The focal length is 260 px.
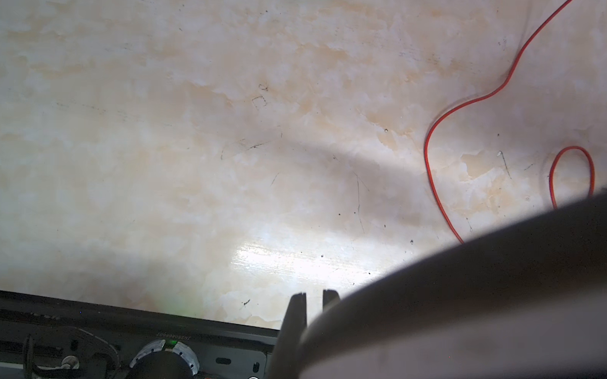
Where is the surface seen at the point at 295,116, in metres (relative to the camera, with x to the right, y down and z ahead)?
(-0.008, -0.075, 0.273)

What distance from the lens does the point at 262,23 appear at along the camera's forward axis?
0.843 ft

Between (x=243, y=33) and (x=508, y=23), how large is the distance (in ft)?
1.008

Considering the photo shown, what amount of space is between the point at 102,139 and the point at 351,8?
290mm

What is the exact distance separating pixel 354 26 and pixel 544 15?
0.236 metres

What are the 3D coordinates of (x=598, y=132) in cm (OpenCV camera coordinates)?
(37.1, -6.7, 30.5)

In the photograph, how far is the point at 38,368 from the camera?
270 millimetres

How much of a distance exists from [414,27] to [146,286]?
15.44 inches

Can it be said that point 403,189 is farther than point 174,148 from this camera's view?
Yes

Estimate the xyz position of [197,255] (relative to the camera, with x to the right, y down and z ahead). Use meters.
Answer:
(-0.113, 0.064, 0.285)

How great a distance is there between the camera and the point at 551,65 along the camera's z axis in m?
0.289

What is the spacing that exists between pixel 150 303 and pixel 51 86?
22.6 centimetres

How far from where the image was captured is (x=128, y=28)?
248mm

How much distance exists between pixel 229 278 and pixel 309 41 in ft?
0.840

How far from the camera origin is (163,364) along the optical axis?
261 mm

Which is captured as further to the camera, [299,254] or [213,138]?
[299,254]

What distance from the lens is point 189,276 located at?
0.943 feet

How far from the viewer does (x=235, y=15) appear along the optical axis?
25.4 centimetres

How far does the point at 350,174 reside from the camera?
0.287m

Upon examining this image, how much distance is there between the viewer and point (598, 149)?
30.8 cm

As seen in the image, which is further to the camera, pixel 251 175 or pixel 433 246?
pixel 433 246
